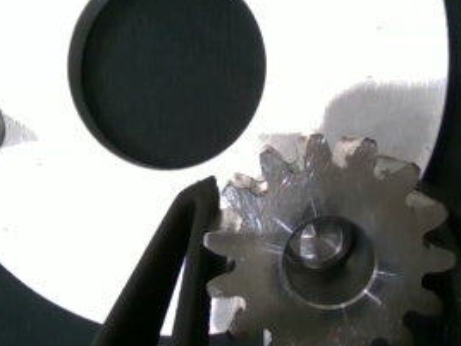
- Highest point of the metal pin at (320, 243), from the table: 4.7 cm
